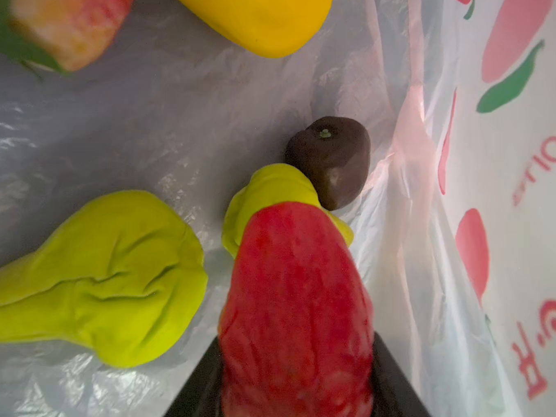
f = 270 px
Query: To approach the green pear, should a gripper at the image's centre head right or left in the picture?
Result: Left
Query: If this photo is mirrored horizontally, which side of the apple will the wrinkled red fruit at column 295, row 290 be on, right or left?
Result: Left
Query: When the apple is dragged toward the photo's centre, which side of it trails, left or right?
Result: Left
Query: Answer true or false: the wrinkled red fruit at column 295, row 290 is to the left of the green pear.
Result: False
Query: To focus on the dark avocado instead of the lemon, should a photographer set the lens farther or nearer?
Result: Farther
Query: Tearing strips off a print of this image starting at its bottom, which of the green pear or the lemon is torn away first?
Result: The green pear
